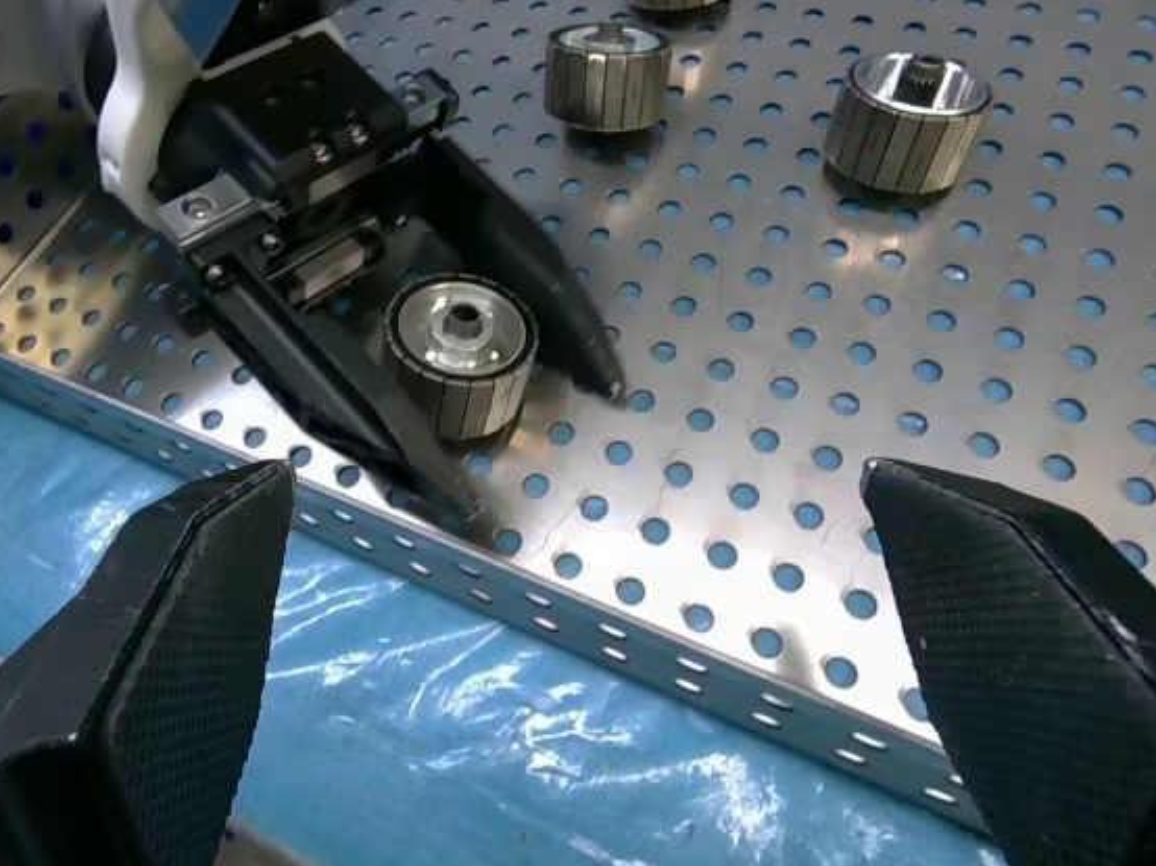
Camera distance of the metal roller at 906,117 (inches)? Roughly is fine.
About 8 in
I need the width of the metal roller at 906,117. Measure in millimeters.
About 32 mm
